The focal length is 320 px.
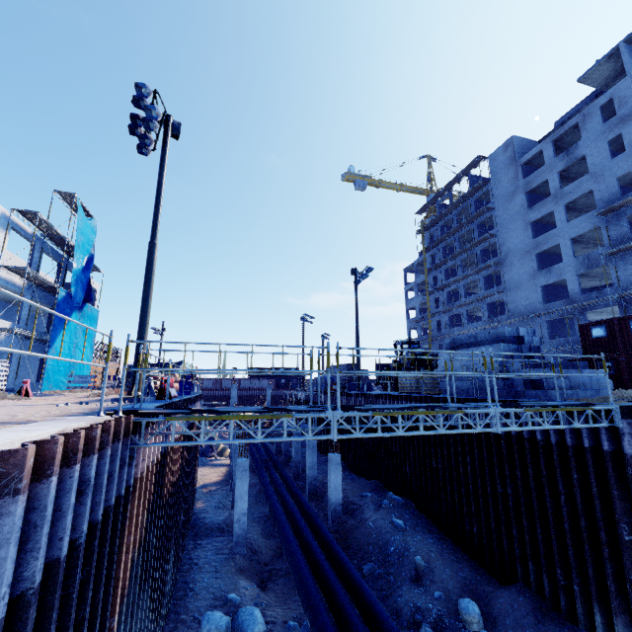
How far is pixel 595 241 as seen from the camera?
115 feet

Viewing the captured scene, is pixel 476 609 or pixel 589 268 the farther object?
pixel 589 268

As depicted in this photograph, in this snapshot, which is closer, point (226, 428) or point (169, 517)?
point (169, 517)

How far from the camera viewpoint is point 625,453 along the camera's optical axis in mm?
8305

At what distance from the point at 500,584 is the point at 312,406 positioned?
11.3 metres

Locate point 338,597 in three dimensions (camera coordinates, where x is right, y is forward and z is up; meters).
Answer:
(0.70, 10.00, -8.92)

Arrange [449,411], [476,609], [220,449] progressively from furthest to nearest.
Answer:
1. [220,449]
2. [476,609]
3. [449,411]

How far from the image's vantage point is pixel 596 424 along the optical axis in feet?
27.0

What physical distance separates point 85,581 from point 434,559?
1364 centimetres

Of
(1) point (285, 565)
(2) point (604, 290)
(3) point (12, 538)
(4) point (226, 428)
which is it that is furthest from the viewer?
(4) point (226, 428)

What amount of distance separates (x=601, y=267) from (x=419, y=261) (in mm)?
31371

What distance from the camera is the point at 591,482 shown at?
356 inches

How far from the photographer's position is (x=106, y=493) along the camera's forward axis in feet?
15.2

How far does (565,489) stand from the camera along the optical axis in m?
9.73

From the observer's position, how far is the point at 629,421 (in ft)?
27.3

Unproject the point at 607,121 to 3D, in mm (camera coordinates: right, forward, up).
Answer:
(28223, 30562, 18767)

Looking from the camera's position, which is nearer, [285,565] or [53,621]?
[53,621]

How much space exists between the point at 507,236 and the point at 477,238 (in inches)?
207

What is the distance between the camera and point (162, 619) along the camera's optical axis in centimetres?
1005

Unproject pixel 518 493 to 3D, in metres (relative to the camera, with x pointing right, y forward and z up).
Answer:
(7.28, 11.34, -6.36)

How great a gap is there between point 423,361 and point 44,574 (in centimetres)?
2261

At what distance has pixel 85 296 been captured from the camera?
28031 mm

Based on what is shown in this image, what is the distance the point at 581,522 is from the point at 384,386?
734 inches
